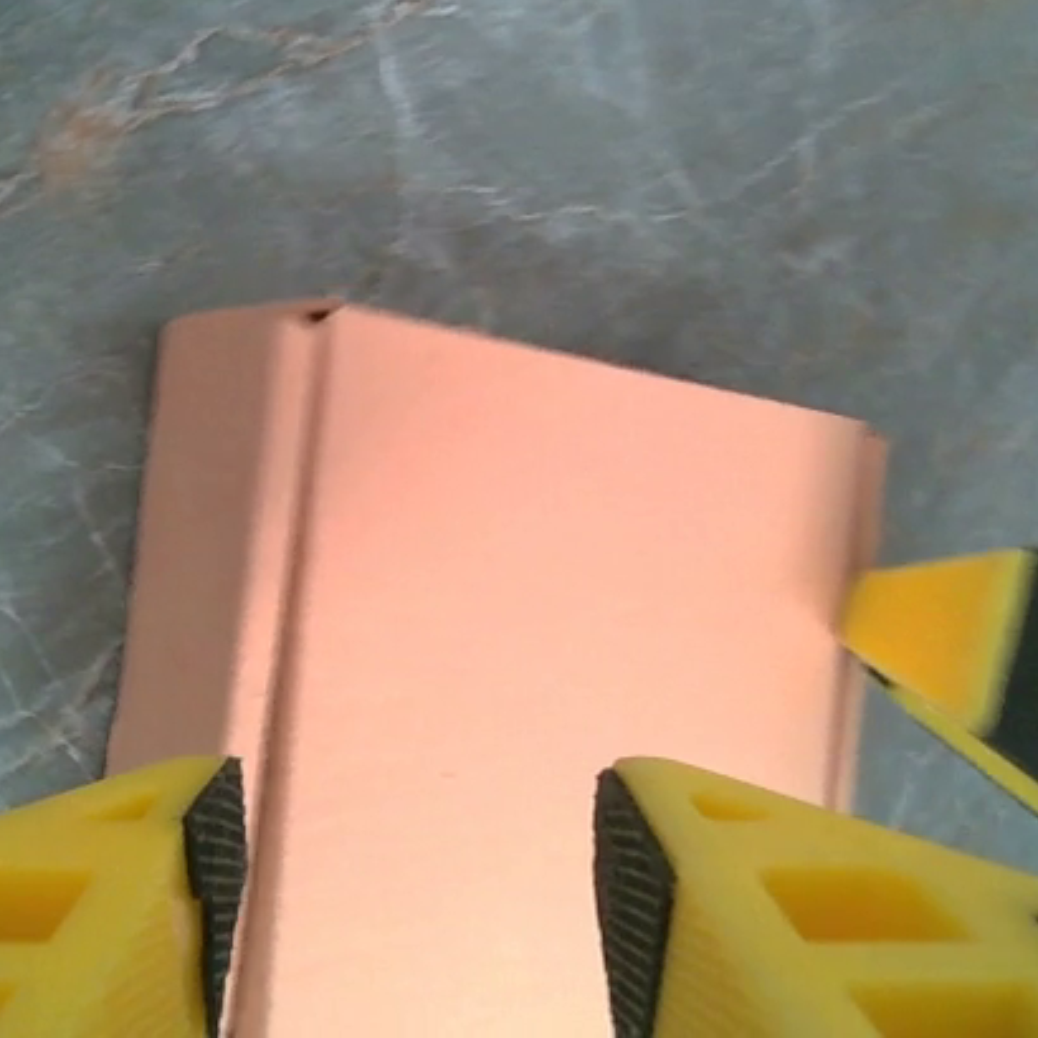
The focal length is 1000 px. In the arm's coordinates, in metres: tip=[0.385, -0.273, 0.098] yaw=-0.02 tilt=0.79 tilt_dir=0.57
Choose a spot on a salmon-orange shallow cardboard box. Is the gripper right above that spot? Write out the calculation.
Salmon-orange shallow cardboard box: pixel (456, 570)
Spot straight below the gripper: (173, 677)
Gap right in the picture: about 0.037 m
Gap up in the picture: about 0.012 m
Picture right, in the arm's axes = (cos(yaw), sin(yaw)) = (cos(-0.02), sin(-0.02)) = (1.000, -0.020)
Picture up, in the arm's axes = (-sin(yaw), cos(yaw)) = (0.020, 1.000)
Move = gap right * picture right + gap up * picture up = 0.037 * (1.000, -0.020) + 0.012 * (0.020, 1.000) = (0.037, 0.011) m
New position = tip + move = (0.385, -0.273) + (0.037, 0.011) = (0.422, -0.262) m
Distance to move = sqrt(0.037^2 + 0.011^2) = 0.039 m
Lined up (within 0.02 m)? 0.039 >= 0.02, so no
